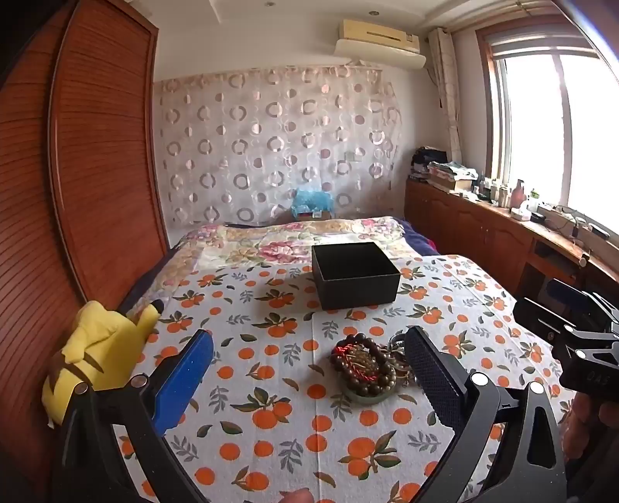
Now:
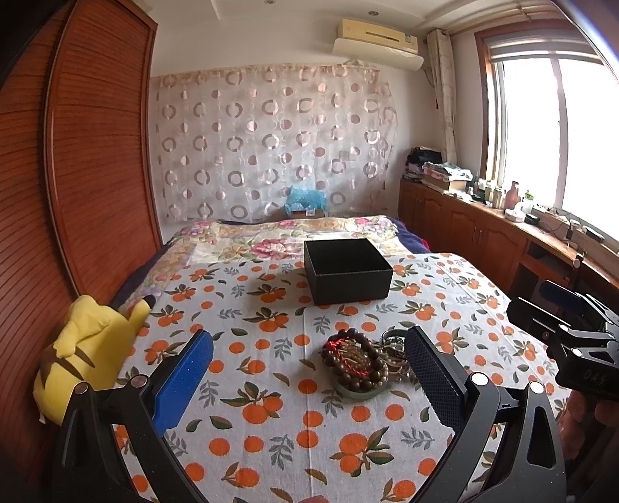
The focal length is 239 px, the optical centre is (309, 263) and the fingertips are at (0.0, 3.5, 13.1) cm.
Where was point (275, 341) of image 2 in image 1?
[284, 346]
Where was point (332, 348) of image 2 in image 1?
[340, 353]
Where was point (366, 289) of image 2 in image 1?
[374, 293]
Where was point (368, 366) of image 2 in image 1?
[376, 370]
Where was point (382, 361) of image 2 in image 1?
[389, 366]
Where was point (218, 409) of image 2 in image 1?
[228, 415]
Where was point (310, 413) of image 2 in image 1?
[319, 418]
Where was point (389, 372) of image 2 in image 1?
[397, 376]
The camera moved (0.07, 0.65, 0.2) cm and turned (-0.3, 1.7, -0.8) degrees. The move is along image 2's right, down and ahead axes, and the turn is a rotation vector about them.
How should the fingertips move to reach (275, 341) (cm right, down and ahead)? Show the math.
Same point in image 1: (284, 346)
Lens distortion: small
Corrected for the turn = (284, 346) rotated by (0.3, -1.7, 0.8) degrees = (276, 344)
Shift in y = 344 − 341 = 3 px, too small to triangulate
Depth by eye ≈ 30.6 cm
Right of the camera ≈ -4.6 cm
Down from the camera ≈ 10.4 cm
Offset = (right, down, depth) − fingertips = (-4.6, 10.4, 30.6) − (0.0, 3.5, 13.1) = (-4.6, 6.9, 17.5) cm
Between the fingers? no
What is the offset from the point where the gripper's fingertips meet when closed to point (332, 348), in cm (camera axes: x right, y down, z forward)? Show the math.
Same point in image 1: (340, 353)
Lens distortion: small
Corrected for the turn = (340, 353) rotated by (0.3, -1.7, 0.8) degrees = (332, 352)
Shift in y = 352 − 348 = 4 px, too small to triangulate
Depth by eye ≈ 26.7 cm
Right of the camera ≈ 2.7 cm
Down from the camera ≈ 10.0 cm
Offset = (right, down, depth) − fingertips = (2.7, 10.0, 26.7) − (0.0, 3.5, 13.1) = (2.7, 6.5, 13.6) cm
Between the fingers? no
